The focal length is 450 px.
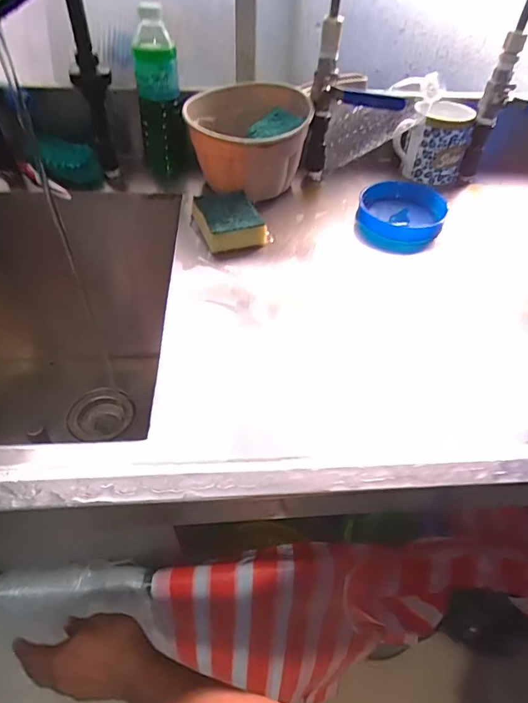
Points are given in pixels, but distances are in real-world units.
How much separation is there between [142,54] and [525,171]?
0.66m

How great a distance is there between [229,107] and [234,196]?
0.632ft

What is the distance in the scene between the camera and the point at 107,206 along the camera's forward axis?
0.73 meters

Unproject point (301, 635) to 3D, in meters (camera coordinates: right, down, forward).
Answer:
(0.055, 0.416, 0.657)

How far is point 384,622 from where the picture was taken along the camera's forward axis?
554 mm

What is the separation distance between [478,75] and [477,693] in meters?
1.49

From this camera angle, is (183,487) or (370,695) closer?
(183,487)

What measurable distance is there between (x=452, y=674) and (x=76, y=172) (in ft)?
4.90

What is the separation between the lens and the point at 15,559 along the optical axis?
1.969 ft

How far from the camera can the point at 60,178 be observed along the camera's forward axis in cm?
68.6

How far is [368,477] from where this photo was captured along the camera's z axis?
1.215 ft

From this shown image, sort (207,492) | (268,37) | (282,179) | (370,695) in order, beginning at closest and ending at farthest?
(207,492)
(282,179)
(268,37)
(370,695)

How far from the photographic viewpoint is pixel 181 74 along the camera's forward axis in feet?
2.70

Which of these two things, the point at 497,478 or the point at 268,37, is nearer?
the point at 497,478

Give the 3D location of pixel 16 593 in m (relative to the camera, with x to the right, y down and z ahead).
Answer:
(-0.309, 0.303, 0.570)

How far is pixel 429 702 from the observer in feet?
3.94

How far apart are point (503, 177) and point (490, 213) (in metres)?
0.07

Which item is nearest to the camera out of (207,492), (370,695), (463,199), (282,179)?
(207,492)

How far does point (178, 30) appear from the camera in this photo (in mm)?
745

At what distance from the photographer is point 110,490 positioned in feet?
1.17

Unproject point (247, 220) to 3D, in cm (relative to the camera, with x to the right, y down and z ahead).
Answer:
(-2.0, -16.6, 58.1)

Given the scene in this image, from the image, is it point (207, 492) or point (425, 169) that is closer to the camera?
point (207, 492)

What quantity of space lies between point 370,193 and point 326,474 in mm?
456
